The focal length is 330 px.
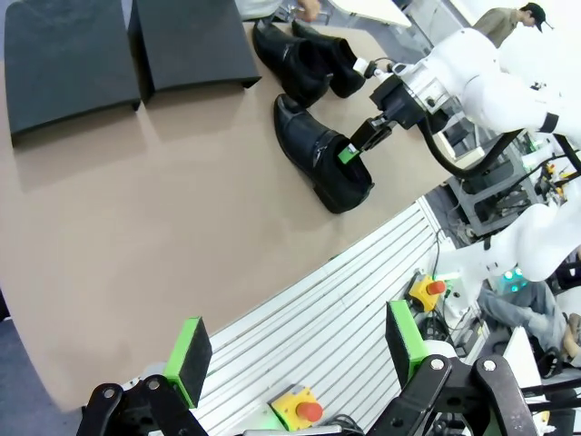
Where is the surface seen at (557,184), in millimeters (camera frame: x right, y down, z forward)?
(2309, -337, 2195)

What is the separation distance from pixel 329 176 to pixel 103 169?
0.385 m

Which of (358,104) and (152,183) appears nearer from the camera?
(152,183)

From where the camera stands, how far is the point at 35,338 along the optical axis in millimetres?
317

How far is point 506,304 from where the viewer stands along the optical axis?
211.6cm

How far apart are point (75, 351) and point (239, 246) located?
0.975ft

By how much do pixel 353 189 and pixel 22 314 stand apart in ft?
1.892

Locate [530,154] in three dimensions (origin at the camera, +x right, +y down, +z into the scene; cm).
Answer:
(183.6, -53.0, 204.0)

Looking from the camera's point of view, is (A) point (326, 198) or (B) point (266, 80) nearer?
(A) point (326, 198)

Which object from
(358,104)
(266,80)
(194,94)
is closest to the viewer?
(194,94)

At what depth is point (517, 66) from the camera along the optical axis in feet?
9.802

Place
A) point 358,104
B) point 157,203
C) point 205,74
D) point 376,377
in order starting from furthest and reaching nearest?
1. point 358,104
2. point 376,377
3. point 205,74
4. point 157,203

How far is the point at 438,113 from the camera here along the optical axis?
0.907m

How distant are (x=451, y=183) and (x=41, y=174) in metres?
2.831

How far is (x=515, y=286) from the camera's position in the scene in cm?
248.5

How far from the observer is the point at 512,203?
7.909 ft

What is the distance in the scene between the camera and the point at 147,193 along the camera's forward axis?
0.469 meters

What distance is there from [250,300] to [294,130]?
0.326 metres

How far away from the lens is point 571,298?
2.402 metres

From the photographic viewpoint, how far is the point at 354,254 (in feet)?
2.720

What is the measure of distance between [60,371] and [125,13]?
2.044ft

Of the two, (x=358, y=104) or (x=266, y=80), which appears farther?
(x=358, y=104)

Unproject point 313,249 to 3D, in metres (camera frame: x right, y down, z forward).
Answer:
(0.038, 0.047, 0.594)
